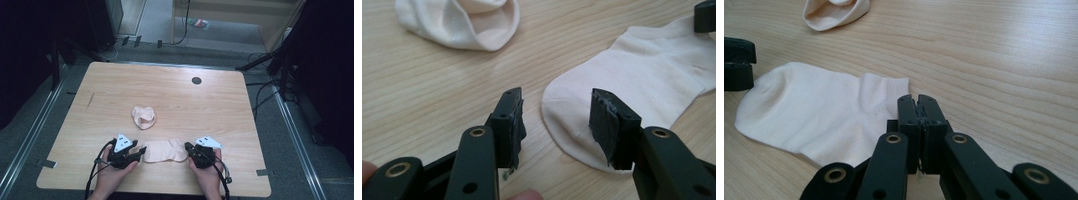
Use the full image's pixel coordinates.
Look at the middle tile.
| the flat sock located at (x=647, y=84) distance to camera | 15.1 centimetres |
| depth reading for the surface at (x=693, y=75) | 16.0 centimetres |
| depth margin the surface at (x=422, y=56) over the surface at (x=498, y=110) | 7.1 centimetres |
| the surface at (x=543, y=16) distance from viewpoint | 19.4 centimetres |
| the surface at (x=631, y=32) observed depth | 18.6 centimetres |
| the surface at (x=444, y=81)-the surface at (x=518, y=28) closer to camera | the surface at (x=444, y=81) |
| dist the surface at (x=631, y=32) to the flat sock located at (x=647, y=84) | 6.6 centimetres |
